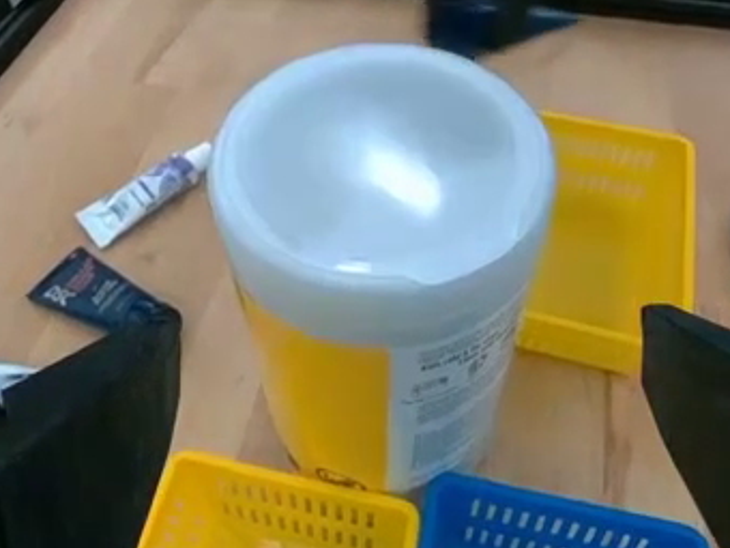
If you faced the camera, which of your ears, right or left, would be nearer to the yellow slotted plastic basket at (617, 267)?
Left
If the yellow slotted plastic basket at (617, 267) slid sideways at a constant speed, which way, left or right, would get it out of the photo later?
Left
